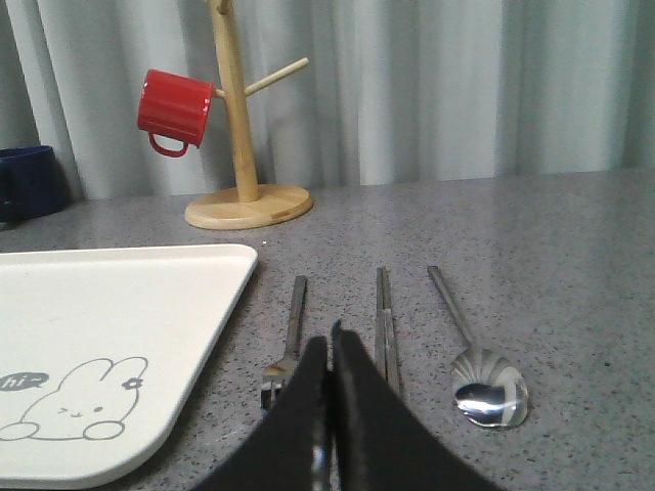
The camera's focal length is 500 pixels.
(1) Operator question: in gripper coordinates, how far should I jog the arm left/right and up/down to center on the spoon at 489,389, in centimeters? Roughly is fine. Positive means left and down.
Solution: [-8, 9]
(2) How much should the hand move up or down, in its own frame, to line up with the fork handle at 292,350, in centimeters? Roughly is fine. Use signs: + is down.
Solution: 11
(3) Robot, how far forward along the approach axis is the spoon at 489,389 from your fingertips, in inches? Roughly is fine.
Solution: 4
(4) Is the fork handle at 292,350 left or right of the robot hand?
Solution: left
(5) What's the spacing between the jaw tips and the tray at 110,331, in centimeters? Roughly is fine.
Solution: 28
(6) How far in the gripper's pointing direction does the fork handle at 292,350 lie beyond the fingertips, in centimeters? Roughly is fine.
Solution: 17
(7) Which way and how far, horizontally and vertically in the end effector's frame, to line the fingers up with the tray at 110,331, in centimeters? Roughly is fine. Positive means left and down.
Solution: [15, 12]
